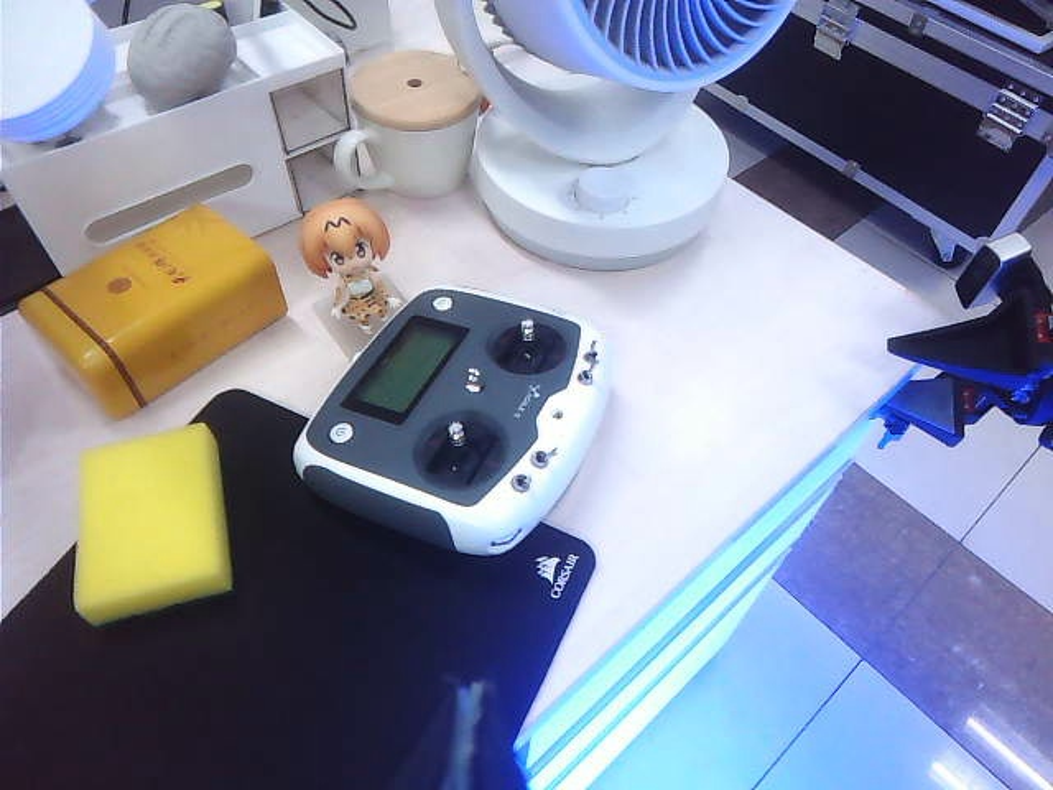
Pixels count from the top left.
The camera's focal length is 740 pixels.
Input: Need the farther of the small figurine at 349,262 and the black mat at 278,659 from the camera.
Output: small figurine
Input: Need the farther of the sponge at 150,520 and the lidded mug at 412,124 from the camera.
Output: lidded mug
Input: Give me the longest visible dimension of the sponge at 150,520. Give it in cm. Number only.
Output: 10.2
